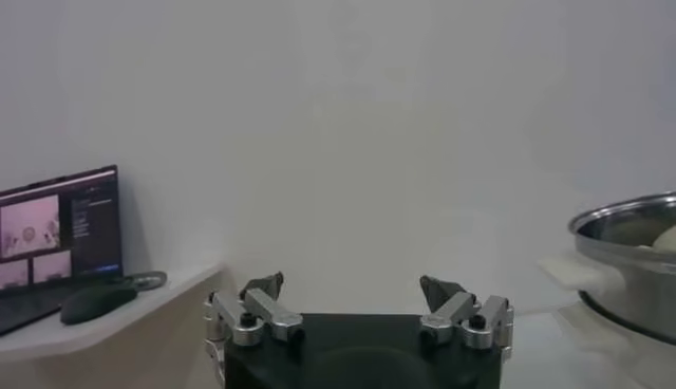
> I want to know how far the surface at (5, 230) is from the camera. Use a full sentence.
The camera's distance to the surface at (5, 230) comes out to 807 mm.
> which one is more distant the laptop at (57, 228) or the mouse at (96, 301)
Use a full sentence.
Comparing the laptop at (57, 228) with the mouse at (96, 301), the object at greater depth is the laptop.
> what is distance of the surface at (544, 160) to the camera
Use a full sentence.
From the viewpoint of this photo, the surface at (544, 160) is 639 mm away.
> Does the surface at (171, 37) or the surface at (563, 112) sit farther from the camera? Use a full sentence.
When the surface at (171, 37) and the surface at (563, 112) are compared by camera distance, the farther is the surface at (171, 37).
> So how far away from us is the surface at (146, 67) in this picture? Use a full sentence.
The distance from the camera to the surface at (146, 67) is 764 mm.
